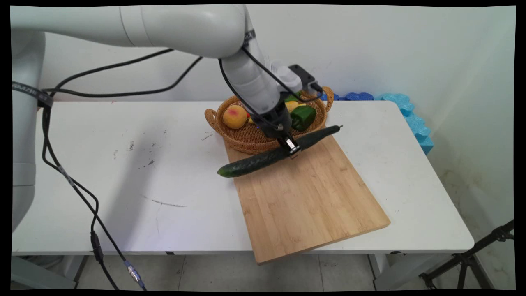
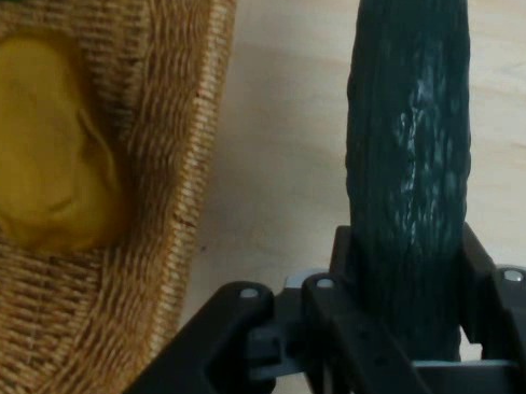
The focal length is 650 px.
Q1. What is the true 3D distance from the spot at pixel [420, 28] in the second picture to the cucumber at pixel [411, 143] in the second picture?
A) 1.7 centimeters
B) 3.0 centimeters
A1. B

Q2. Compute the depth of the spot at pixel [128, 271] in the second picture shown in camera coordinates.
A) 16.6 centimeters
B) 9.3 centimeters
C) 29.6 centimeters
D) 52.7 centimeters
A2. C

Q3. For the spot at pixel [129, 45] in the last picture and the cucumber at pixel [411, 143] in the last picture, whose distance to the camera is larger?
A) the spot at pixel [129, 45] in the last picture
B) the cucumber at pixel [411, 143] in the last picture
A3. A

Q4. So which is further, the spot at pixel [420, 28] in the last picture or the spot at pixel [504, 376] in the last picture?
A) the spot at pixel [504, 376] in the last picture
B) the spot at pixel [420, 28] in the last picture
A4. B

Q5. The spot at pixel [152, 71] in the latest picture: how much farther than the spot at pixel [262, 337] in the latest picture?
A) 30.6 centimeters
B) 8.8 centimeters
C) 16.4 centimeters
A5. C

